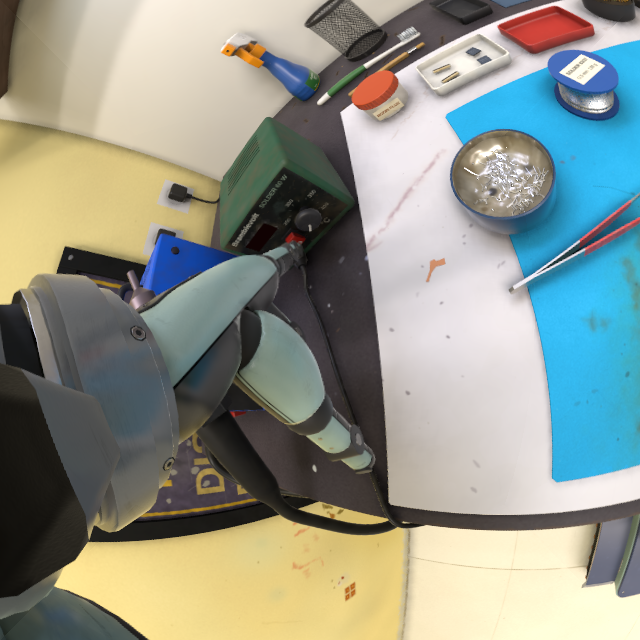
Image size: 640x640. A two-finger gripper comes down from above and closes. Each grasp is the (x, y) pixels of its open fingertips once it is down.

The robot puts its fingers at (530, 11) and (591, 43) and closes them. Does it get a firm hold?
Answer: Yes

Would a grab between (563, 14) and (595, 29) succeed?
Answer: No

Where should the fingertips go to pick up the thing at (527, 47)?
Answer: [[563, 25], [593, 17]]

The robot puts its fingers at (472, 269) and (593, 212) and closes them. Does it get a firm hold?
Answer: No

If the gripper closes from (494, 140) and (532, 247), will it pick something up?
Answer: Yes

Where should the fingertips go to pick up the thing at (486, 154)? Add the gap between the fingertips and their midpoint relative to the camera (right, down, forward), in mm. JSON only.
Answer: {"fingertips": [[448, 209], [568, 170]], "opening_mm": 88, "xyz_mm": [115, -80, 125]}

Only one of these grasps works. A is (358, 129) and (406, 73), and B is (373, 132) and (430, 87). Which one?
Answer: A

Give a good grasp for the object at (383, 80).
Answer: [[360, 121], [412, 79]]

